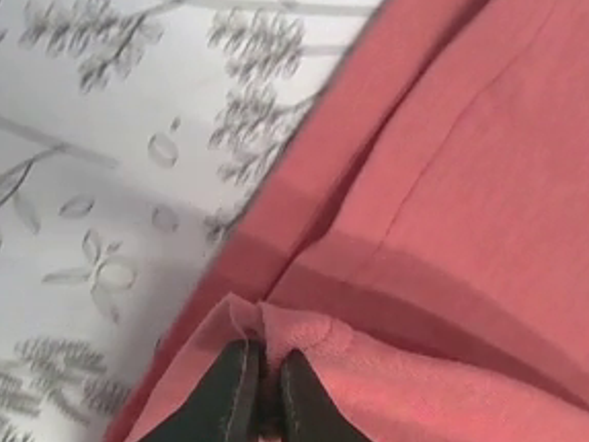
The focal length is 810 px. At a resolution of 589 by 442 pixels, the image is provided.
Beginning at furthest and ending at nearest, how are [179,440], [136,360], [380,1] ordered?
1. [136,360]
2. [380,1]
3. [179,440]

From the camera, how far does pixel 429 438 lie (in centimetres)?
18.8

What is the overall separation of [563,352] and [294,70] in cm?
11.0

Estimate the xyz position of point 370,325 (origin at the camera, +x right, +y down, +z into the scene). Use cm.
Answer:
(1.8, 2.5, 19.2)

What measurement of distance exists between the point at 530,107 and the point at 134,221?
88mm

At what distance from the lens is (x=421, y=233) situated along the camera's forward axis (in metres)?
0.184

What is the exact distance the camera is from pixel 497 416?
0.196 meters

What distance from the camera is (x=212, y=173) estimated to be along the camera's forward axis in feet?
0.545

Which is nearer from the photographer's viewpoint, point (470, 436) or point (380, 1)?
point (380, 1)

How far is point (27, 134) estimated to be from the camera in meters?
0.152

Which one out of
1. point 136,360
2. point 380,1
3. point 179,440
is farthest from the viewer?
point 136,360

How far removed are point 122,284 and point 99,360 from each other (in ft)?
0.066

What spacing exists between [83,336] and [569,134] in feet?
0.385

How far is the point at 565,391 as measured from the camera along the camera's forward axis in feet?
0.724

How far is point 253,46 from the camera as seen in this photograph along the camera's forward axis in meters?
0.157

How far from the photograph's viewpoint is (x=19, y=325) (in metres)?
0.170

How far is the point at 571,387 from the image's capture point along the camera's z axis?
0.221 metres

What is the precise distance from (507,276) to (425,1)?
2.85 inches

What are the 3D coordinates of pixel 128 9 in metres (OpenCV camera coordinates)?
(-0.030, -0.038, 0.147)

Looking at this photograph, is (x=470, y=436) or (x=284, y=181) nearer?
(x=284, y=181)

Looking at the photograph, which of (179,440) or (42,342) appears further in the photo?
(42,342)

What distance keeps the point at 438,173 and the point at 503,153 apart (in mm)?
16

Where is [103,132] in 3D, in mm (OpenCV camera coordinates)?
(-37, -17, 156)
